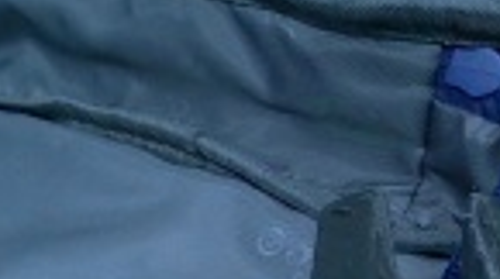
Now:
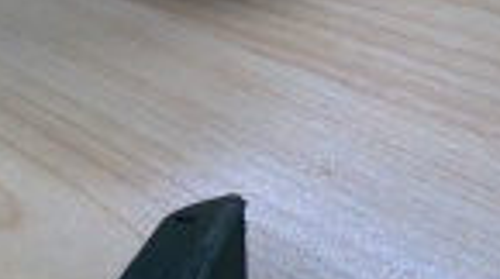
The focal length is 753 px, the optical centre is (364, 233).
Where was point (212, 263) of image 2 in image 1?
on the gripper
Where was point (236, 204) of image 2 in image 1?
on the gripper
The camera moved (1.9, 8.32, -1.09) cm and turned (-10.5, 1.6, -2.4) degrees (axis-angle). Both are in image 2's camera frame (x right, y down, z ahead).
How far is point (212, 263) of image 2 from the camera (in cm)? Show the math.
In image 1: it moves with the camera, so can't triangulate
Estimated depth ≈ 8.0 cm
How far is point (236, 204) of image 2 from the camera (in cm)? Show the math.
In image 1: it moves with the camera, so can't triangulate
Estimated depth ≈ 9.3 cm
